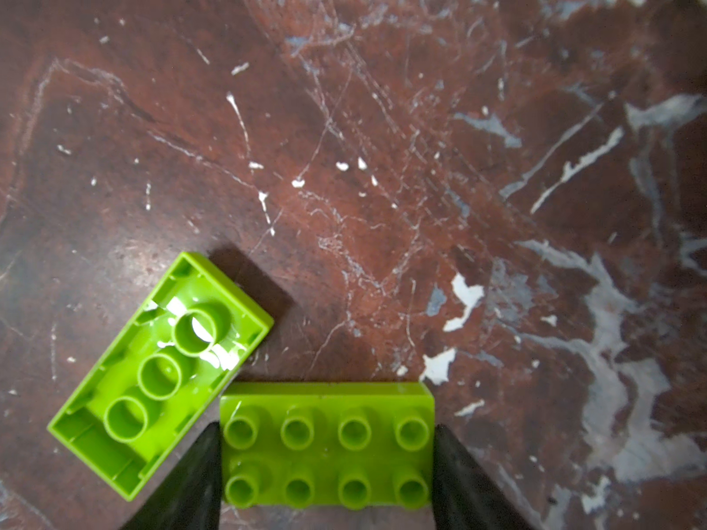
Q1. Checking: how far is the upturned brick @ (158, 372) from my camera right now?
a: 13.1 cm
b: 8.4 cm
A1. b

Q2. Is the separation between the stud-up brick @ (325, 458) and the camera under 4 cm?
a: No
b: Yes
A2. a

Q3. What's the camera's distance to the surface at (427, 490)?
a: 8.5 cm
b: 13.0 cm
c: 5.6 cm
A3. a

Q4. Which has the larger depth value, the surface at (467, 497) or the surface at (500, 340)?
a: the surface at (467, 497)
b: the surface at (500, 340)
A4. b

